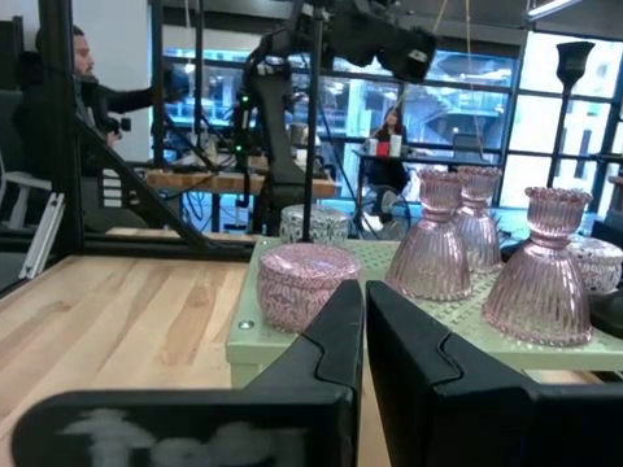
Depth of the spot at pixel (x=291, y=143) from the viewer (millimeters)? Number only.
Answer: 804
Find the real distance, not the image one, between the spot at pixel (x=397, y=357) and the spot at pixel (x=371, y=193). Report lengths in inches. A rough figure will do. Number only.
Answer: 142
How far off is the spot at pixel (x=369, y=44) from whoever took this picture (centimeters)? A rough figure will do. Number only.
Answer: 47
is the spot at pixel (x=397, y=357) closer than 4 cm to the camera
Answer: No
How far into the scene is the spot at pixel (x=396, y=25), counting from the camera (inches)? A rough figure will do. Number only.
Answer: 19
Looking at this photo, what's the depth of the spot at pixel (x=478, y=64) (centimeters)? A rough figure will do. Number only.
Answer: 387
